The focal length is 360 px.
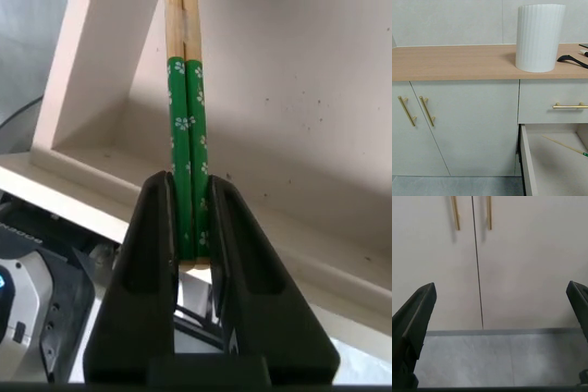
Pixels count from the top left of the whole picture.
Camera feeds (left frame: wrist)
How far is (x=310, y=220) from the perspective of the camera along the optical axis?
1.330ft

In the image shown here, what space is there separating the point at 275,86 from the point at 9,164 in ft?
0.904

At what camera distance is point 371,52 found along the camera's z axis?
0.368 metres

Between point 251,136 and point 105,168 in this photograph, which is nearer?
point 105,168

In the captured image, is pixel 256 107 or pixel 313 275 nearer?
pixel 313 275

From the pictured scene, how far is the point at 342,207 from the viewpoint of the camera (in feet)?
1.309

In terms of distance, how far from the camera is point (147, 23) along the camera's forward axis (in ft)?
1.232

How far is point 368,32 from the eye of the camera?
1.196 feet

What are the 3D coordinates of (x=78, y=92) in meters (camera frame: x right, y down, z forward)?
(-0.099, -0.088, 0.292)

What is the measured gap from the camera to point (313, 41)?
0.373 meters

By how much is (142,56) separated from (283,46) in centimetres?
15.0

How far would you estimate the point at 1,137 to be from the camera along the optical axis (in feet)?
1.938

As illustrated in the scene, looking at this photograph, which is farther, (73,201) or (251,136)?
(251,136)

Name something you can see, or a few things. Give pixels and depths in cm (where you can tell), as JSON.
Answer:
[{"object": "drawer", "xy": [339, 131], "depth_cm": 38.6}, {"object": "chopsticks", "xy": [184, 131]}]

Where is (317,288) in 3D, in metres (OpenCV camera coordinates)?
(0.078, 0.060, 0.240)

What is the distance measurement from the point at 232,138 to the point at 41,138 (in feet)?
0.677

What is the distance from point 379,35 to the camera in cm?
36.4

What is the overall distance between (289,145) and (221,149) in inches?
2.90
